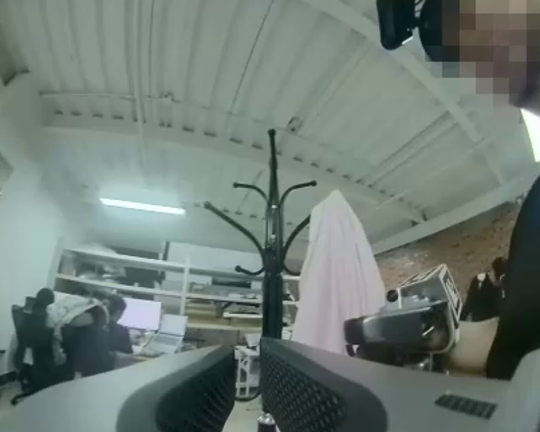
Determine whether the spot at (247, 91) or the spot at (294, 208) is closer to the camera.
the spot at (247, 91)
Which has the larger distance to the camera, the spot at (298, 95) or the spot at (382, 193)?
the spot at (382, 193)
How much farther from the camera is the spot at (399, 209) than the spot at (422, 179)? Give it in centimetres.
about 40 cm
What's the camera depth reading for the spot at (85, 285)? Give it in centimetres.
about 202 cm
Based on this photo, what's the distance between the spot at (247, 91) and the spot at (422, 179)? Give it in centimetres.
about 246 cm
